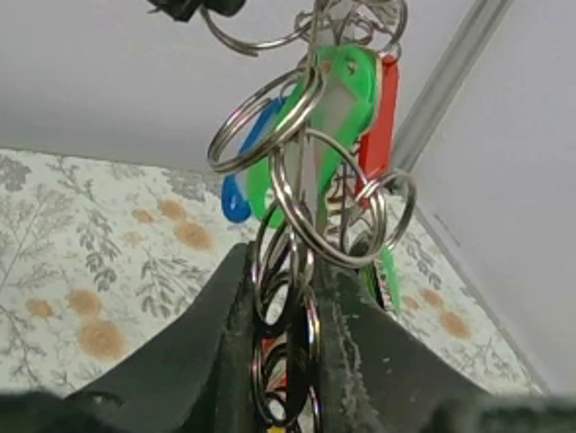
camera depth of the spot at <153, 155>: 922 millimeters
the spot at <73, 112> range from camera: 841 millimeters
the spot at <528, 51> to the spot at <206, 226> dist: 439 millimeters
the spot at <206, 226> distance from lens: 796 millimeters
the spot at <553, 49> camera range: 875 millimeters
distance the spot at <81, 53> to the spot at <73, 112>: 73 millimeters
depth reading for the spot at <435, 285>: 898 millimeters
